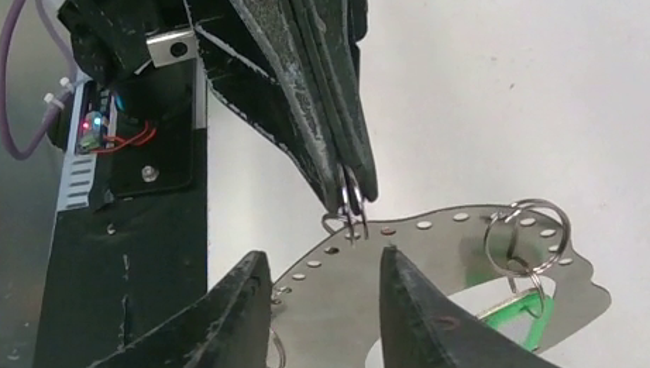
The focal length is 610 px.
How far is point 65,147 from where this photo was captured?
0.543 m

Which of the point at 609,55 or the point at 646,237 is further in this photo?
the point at 609,55

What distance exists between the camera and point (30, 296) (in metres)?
0.464

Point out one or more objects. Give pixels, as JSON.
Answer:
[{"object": "ring", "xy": [351, 200]}]

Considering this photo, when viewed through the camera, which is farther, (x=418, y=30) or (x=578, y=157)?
(x=418, y=30)

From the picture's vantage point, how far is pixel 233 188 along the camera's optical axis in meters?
0.504

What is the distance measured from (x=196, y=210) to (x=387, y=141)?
168 mm

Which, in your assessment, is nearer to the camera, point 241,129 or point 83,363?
point 83,363

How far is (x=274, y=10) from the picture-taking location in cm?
17.1

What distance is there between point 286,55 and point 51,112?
464 millimetres

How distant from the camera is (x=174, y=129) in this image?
538 mm

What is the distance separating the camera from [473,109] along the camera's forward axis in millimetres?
528

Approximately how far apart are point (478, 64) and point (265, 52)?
16.55 inches

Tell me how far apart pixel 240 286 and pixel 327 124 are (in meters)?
0.075

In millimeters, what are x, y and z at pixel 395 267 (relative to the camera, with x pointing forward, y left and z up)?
(129, -15, -18)

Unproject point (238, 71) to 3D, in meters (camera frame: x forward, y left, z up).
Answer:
(0.188, 0.026, 0.035)

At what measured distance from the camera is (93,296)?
45.7cm

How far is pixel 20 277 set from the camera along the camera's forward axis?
1.556 feet
